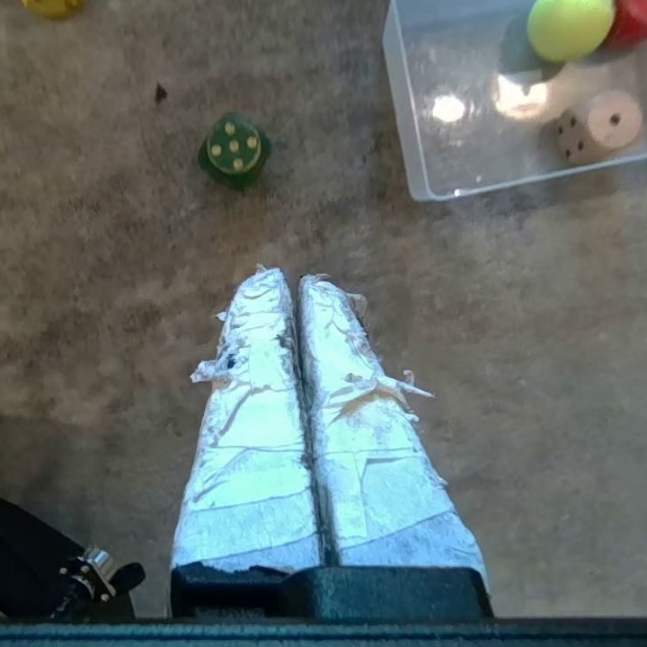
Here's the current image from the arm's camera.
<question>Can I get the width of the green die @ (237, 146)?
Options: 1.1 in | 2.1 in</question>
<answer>2.1 in</answer>
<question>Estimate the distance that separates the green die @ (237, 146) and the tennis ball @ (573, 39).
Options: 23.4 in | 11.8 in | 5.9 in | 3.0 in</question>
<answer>11.8 in</answer>
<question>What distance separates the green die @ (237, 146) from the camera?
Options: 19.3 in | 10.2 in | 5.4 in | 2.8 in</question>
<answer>19.3 in</answer>
